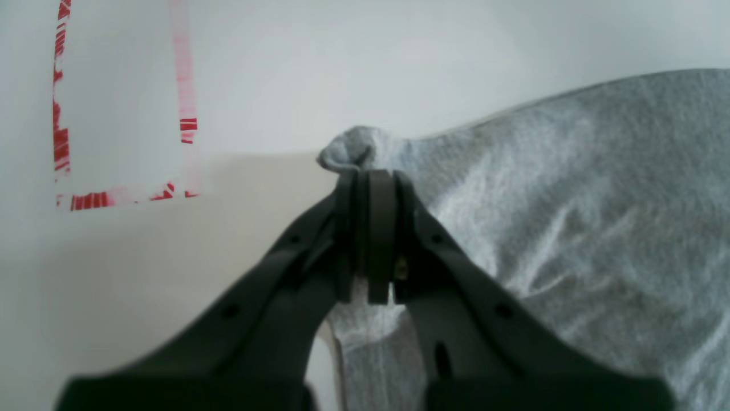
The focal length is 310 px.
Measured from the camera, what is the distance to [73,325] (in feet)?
0.537

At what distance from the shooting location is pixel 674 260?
0.148m

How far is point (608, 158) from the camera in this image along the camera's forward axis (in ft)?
0.522

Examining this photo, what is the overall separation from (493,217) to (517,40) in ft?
0.311

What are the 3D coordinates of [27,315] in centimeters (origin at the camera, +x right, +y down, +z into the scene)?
(-19.0, 5.9, 16.7)

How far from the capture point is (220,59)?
0.171 metres

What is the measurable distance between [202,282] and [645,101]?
0.806ft

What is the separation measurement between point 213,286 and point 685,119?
255mm

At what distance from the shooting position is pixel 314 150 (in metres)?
0.162

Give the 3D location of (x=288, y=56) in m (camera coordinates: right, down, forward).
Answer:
(-0.045, -0.083, 0.169)

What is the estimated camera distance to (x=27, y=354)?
16.5 centimetres

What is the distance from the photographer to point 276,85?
0.549ft

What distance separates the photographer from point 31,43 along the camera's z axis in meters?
0.182

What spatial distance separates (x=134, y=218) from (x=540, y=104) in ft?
0.729

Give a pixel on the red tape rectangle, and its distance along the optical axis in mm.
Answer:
(122, 114), 173 mm
